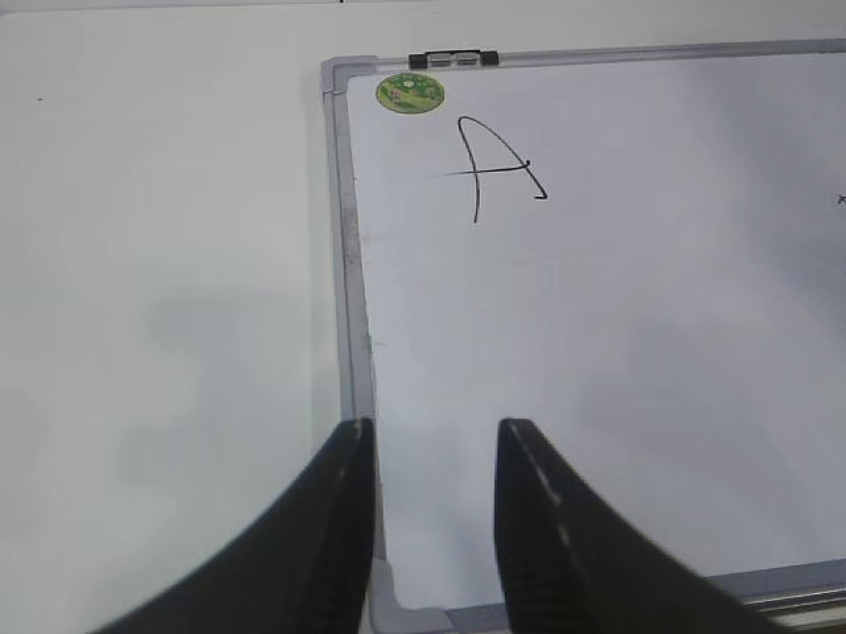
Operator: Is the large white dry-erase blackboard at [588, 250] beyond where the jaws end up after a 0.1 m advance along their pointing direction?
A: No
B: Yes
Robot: B
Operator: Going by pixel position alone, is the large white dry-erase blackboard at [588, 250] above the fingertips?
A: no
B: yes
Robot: B
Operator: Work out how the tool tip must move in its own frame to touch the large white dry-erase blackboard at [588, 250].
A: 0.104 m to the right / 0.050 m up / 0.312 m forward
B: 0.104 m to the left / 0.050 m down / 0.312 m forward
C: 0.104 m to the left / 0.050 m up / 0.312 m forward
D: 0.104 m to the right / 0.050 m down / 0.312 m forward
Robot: D
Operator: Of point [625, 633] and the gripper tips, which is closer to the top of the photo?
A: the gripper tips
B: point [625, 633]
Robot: A
